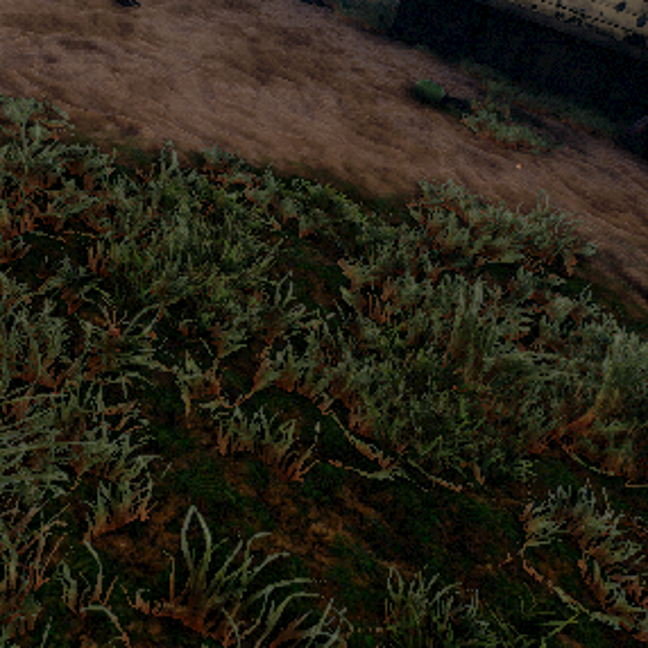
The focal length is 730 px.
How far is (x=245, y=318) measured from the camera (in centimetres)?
234

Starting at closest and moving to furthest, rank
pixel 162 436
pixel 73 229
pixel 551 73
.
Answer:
pixel 162 436 < pixel 73 229 < pixel 551 73

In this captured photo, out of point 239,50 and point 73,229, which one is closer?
point 73,229

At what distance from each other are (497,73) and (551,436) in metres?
8.32

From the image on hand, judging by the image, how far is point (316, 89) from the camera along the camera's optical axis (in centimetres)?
607

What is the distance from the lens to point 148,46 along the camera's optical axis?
5.31 meters

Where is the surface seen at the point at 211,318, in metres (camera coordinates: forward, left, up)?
(2.27, 0.36, 0.03)

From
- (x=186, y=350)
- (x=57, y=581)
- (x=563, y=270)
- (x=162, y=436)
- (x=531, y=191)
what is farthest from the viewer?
(x=531, y=191)

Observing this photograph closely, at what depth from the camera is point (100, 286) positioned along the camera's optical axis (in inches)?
92.5

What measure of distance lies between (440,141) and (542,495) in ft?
13.4

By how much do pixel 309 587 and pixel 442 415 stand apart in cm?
87

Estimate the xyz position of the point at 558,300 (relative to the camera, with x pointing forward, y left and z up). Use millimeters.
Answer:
(3609, -1107, 149)

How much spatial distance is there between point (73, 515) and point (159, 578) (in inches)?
9.1

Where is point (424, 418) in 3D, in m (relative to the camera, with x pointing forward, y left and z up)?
(2.30, -0.29, -0.26)

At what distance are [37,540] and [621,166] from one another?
738cm

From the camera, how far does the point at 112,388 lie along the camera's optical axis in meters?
1.97

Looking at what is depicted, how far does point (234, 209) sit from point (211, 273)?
0.56m

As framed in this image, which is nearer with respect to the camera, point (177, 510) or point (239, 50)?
point (177, 510)

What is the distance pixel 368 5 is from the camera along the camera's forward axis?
1265 centimetres

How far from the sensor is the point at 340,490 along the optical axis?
201cm

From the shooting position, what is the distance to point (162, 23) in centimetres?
635

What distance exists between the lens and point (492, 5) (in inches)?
403

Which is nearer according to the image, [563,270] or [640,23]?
[563,270]
